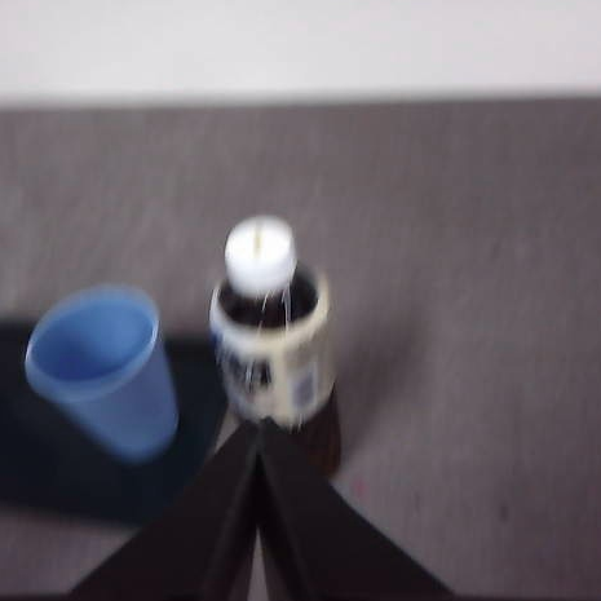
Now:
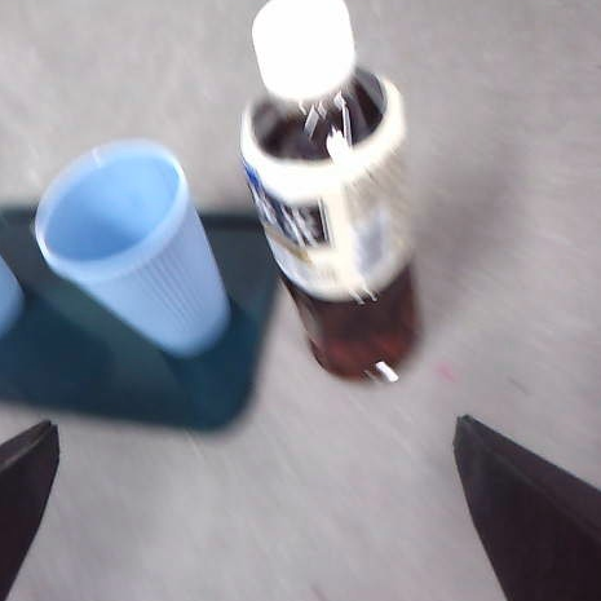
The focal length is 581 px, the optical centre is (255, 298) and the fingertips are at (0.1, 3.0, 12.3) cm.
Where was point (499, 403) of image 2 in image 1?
[400, 516]
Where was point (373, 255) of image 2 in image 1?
[301, 399]
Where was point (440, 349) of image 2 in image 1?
[355, 466]
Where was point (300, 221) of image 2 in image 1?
[250, 372]
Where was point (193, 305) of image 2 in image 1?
[149, 422]
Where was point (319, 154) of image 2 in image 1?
[268, 326]
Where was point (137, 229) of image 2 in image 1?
[112, 359]
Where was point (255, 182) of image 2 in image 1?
[220, 340]
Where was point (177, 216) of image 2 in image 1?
[147, 353]
